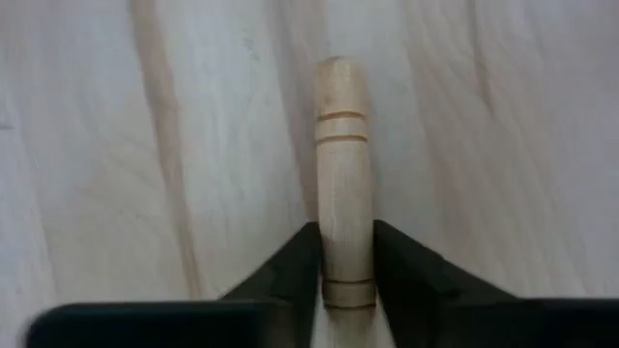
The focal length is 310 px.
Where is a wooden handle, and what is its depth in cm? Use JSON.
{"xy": [344, 175], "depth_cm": 9.3}
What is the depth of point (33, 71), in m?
0.11
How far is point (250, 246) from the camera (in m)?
0.11
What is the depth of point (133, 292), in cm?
11.0
